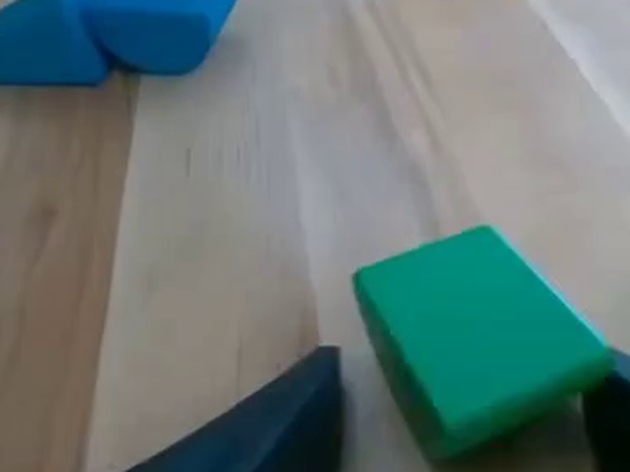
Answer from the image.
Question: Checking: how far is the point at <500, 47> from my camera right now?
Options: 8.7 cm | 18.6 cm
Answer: 18.6 cm

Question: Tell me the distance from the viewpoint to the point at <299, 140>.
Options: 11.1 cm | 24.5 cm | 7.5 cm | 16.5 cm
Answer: 16.5 cm

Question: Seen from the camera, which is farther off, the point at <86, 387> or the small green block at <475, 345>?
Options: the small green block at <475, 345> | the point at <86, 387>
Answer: the point at <86, 387>

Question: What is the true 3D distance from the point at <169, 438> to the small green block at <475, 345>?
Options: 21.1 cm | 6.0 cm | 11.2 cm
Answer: 6.0 cm

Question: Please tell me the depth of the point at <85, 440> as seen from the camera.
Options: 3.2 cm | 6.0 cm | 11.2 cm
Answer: 11.2 cm

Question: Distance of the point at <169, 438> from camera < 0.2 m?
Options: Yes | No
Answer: Yes

